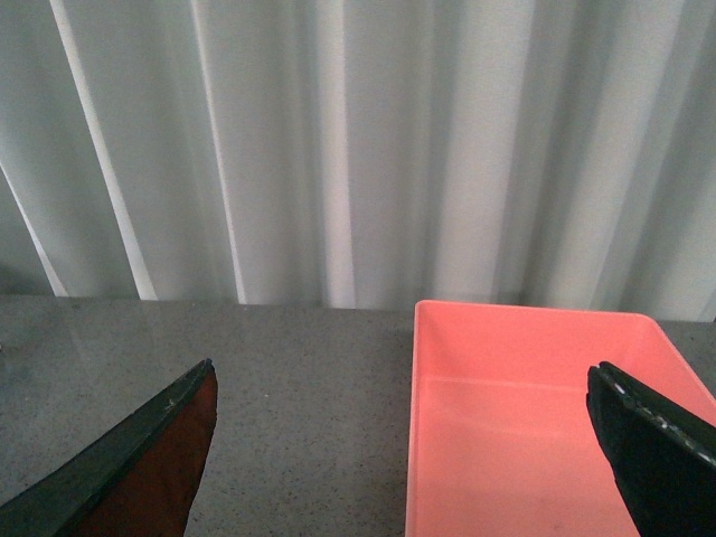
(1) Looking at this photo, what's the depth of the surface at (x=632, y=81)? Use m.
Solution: 0.48 m
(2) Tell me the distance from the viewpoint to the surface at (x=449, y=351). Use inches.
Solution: 20 in
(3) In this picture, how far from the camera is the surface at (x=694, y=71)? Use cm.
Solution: 49 cm
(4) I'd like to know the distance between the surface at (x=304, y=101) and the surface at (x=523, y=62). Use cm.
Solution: 26 cm
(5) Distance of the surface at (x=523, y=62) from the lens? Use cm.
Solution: 48 cm
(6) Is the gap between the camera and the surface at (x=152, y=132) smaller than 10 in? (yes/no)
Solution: No
